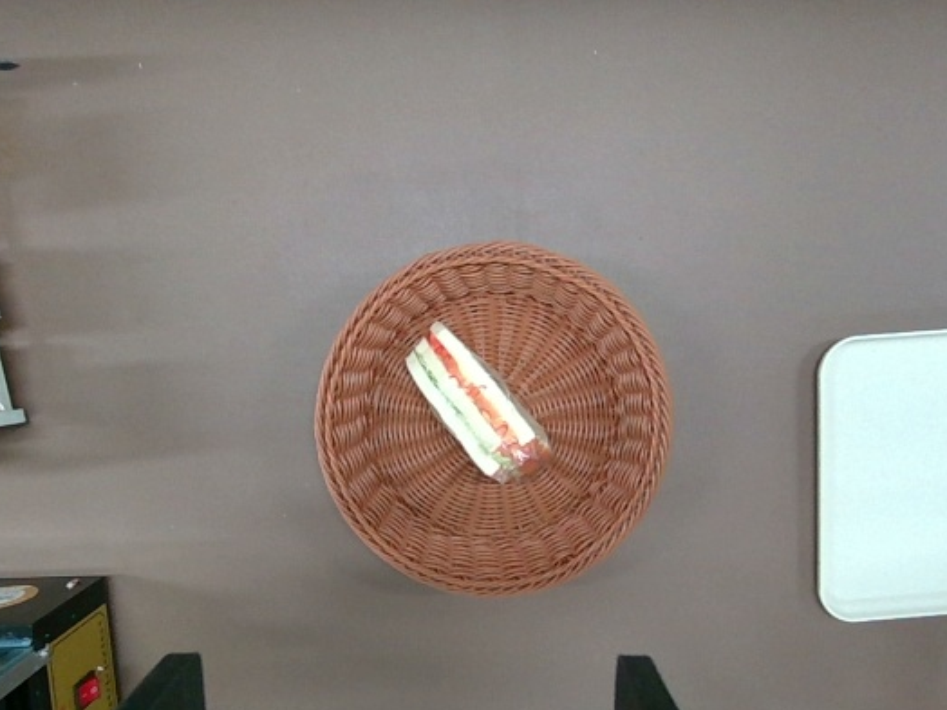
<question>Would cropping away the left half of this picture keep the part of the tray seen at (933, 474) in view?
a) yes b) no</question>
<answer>a)</answer>
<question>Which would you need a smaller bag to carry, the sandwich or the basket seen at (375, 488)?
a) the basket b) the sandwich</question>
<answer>b)</answer>
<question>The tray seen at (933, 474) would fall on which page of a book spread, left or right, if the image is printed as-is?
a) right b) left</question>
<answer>a)</answer>
